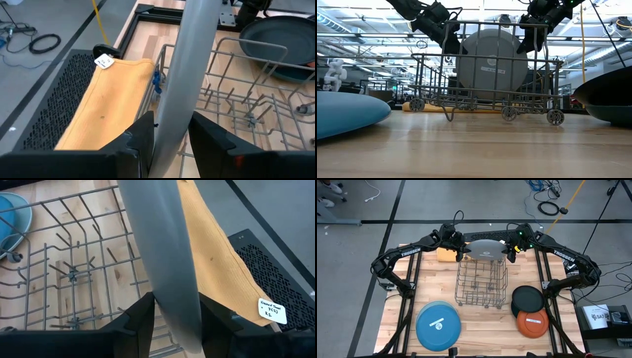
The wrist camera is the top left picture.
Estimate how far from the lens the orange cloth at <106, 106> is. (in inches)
I'd estimate 13.2 inches.
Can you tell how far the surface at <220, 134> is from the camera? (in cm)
The depth is 7.1 centimeters.
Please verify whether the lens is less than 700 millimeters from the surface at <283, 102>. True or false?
true
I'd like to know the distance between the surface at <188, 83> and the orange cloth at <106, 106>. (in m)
Close to 0.289 meters.
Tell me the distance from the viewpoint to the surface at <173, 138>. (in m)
Estimated at 0.083 meters.
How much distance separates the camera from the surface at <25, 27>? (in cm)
About 176.4 centimeters from the camera.
